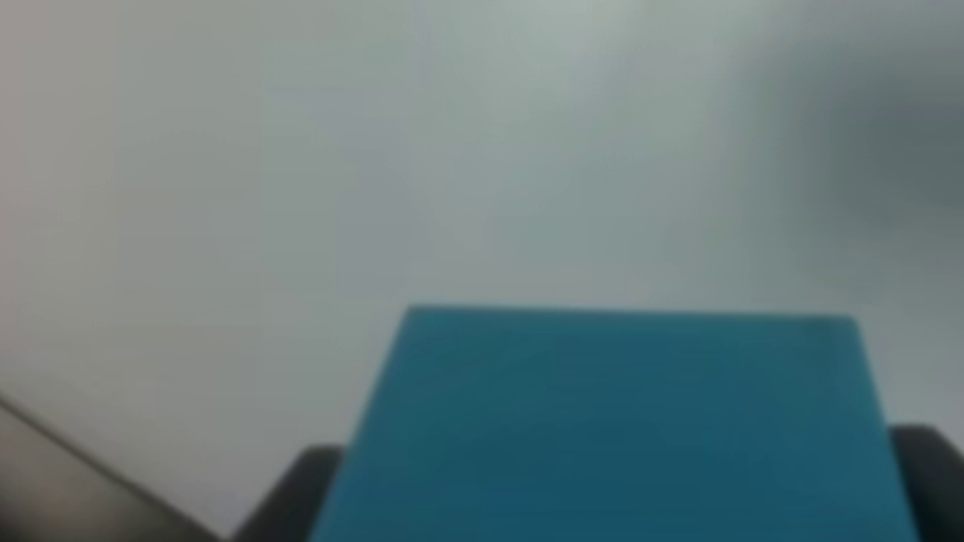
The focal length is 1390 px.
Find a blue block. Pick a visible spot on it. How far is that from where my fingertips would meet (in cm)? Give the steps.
Where the fingertips would meet: pixel (589, 501), depth: about 12.0 cm
Blue block: pixel (588, 506), depth: about 9.6 cm
Forward = object depth - fingertip depth = 9.6 - 12.0 = -2.4 cm
Right of the fingertips: about -0.1 cm
Down from the fingertips: about -0.6 cm
Total distance = sqrt(forward^2 + right^2 + down^2) = sqrt((-2.4)^2 + (-0.1)^2 + (-0.6)^2) = 2.5 cm
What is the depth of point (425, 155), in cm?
24.5
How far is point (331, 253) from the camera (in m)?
0.255
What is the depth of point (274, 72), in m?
0.249
